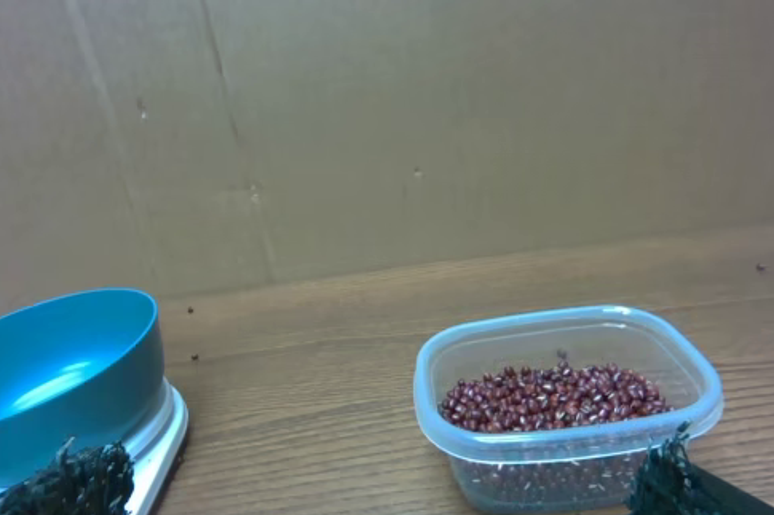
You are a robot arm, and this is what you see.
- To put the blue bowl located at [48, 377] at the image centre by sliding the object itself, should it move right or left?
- Right
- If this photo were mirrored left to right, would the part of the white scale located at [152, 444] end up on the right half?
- Yes
